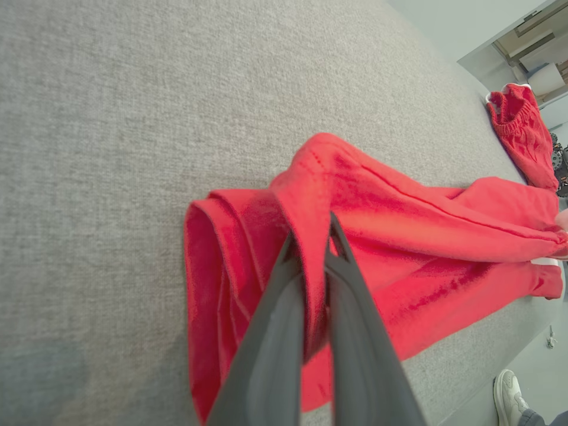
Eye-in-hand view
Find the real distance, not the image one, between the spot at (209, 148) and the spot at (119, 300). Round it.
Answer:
The distance is about 6 centimetres.
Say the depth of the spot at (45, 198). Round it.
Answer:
About 9 centimetres.
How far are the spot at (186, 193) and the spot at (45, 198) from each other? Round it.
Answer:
Approximately 4 centimetres.
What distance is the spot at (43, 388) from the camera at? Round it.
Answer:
Around 8 centimetres.
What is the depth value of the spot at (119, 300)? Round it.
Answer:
I'd say 9 centimetres.
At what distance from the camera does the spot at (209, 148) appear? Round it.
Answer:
Roughly 12 centimetres from the viewpoint.
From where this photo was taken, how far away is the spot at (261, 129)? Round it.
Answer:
Depth: 14 centimetres.
